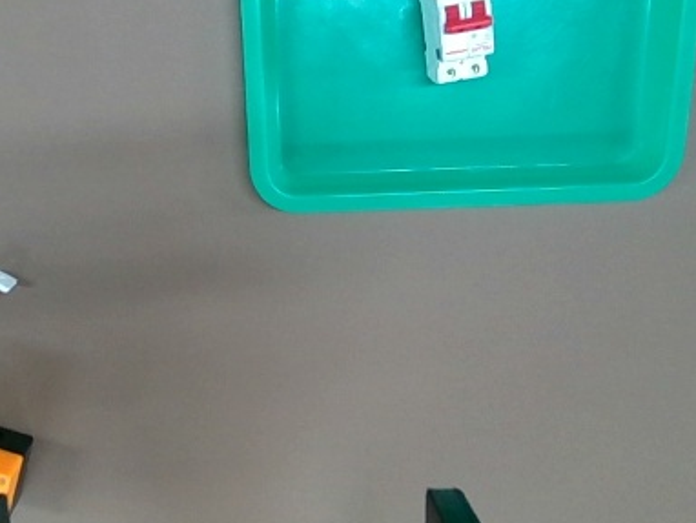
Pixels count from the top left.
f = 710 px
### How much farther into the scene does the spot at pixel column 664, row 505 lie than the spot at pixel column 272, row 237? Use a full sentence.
The range offset of the spot at pixel column 664, row 505 beyond the spot at pixel column 272, row 237 is 10.9 centimetres.

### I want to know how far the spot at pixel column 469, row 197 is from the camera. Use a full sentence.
The camera sees the spot at pixel column 469, row 197 at a depth of 56.9 centimetres.

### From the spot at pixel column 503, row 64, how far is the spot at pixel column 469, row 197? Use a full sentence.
In the real scene, the spot at pixel column 503, row 64 and the spot at pixel column 469, row 197 are separated by 10.5 centimetres, point to point.

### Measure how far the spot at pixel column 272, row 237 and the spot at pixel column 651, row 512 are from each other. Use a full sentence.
The estimated distance from the spot at pixel column 651, row 512 to the spot at pixel column 272, row 237 is 44.4 centimetres.

